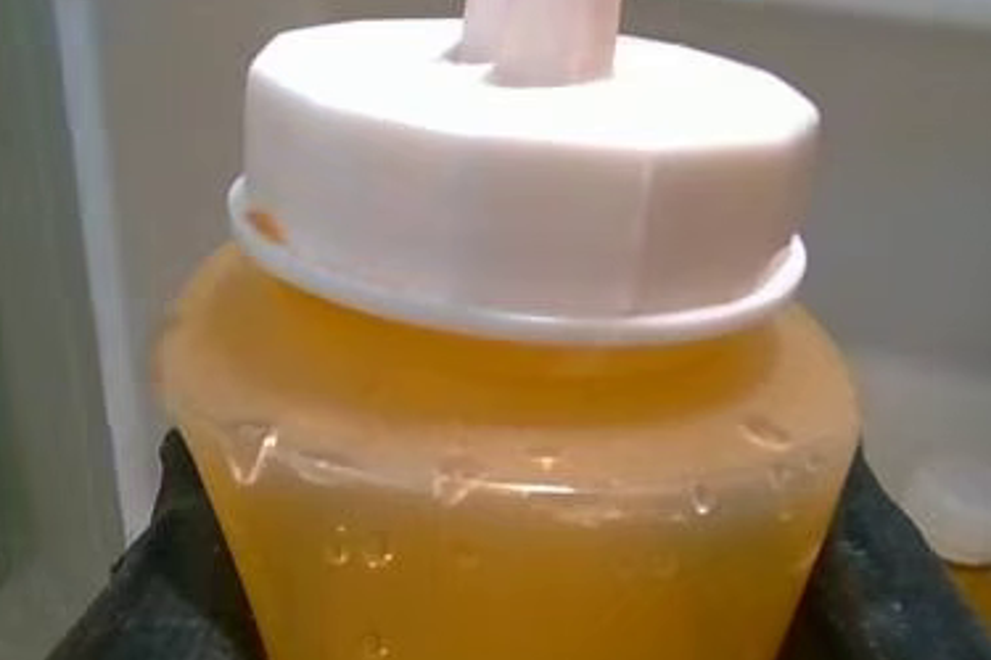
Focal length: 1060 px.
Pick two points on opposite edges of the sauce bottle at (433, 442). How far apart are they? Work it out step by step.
Physical size ≈ 4.2 cm
Edge pixels: (203, 475), (850, 384)
Apparent size = sqrt((850 - 203)^2 + (475 - 384)^2) = 653 px
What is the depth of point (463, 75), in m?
0.062
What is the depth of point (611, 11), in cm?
6.1
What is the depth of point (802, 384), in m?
0.066
